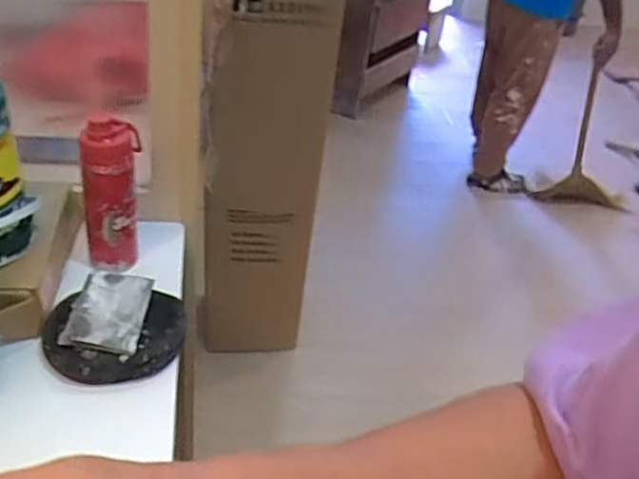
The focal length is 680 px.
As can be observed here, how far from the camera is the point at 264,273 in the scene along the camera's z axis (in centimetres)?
171.8

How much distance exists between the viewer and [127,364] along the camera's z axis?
76.1cm

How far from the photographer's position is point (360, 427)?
1.801 m

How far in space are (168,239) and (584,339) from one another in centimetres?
73.9

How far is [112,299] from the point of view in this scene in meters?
0.796

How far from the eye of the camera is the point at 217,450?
1.644 metres

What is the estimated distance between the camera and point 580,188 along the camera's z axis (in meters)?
2.567

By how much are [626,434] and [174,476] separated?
0.191m

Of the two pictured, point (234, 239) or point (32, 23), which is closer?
point (32, 23)

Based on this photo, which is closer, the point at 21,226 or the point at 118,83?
the point at 21,226

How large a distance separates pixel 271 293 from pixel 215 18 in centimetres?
73.8

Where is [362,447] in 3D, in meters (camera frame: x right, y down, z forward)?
(0.021, 0.103, 0.335)

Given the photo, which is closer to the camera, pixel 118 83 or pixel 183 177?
pixel 118 83

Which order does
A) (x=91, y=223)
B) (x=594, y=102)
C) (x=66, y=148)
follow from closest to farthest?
(x=91, y=223)
(x=66, y=148)
(x=594, y=102)

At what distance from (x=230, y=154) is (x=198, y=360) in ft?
1.818

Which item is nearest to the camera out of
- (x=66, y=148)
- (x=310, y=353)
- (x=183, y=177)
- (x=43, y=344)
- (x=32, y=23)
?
(x=43, y=344)

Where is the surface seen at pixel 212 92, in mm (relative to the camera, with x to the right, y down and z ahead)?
(-226, -306, 1449)

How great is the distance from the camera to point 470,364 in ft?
6.611

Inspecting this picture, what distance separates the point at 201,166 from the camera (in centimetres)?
141.9

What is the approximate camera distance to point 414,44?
9.333ft

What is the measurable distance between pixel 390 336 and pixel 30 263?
1.324m

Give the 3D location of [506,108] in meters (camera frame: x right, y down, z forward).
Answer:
(0.592, -0.414, 2.330)

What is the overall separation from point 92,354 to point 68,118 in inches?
21.72
